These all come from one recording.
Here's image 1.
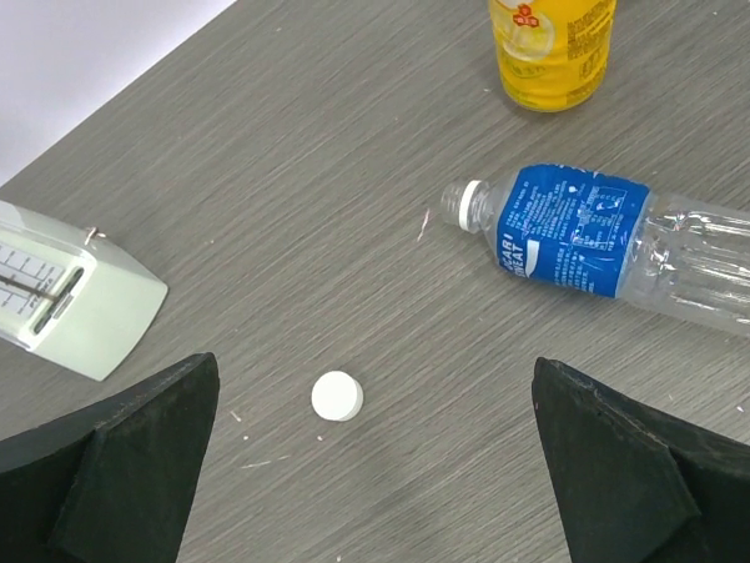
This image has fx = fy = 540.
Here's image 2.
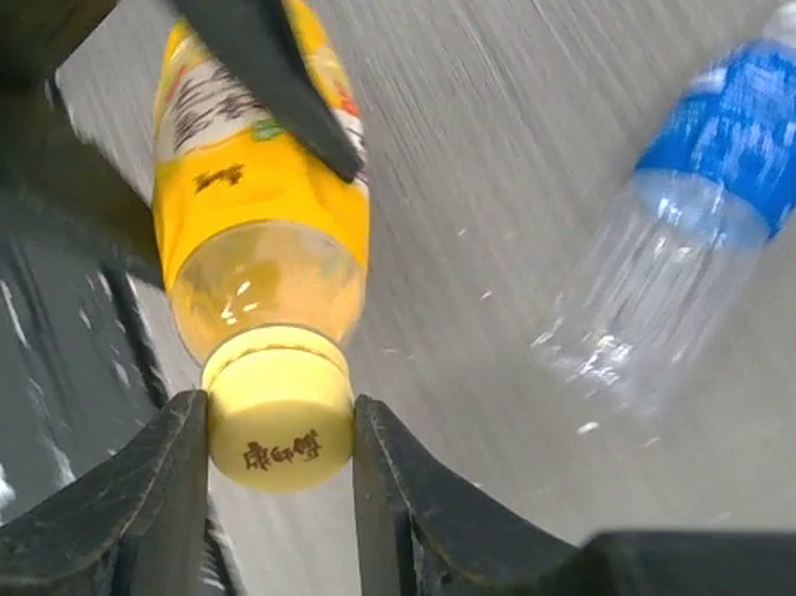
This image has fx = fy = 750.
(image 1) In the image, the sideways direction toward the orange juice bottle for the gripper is right.
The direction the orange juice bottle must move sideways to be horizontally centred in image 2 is right.
